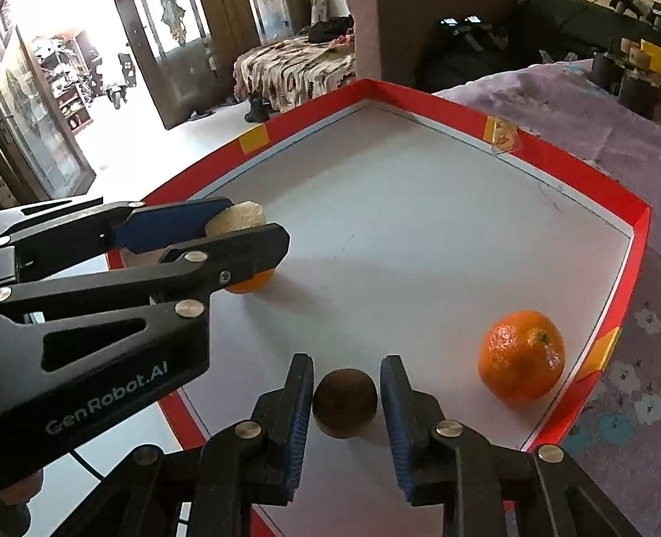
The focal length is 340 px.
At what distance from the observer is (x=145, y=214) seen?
0.13m

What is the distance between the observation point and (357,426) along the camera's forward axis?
0.341 feet

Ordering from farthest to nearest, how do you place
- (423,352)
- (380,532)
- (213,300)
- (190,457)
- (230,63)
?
1. (230,63)
2. (213,300)
3. (423,352)
4. (380,532)
5. (190,457)

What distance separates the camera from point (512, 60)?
1104 millimetres

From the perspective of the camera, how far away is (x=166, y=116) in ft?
8.35

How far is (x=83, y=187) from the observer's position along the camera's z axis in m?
2.17

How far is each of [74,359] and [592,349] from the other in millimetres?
177

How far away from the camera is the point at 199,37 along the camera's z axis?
2.27 meters

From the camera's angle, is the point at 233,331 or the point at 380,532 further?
the point at 233,331

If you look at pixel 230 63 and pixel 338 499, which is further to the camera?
pixel 230 63

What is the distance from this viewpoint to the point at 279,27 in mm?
2627

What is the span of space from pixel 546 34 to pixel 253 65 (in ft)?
6.00

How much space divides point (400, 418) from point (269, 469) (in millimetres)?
34

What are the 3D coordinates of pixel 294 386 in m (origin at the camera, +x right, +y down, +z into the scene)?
(-0.010, 0.033, 0.093)

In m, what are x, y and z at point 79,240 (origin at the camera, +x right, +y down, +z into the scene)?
(-0.103, -0.012, 0.112)

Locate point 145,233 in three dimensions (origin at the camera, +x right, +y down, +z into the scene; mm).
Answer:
(-79, -15, 130)

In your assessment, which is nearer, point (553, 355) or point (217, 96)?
point (553, 355)

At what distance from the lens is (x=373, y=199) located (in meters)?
0.21

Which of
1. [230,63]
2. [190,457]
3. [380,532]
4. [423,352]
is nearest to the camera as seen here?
[190,457]

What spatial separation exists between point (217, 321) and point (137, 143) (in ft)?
10.21

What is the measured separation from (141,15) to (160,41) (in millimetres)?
318

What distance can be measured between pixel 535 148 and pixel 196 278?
0.22 meters

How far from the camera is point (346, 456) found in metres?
0.12
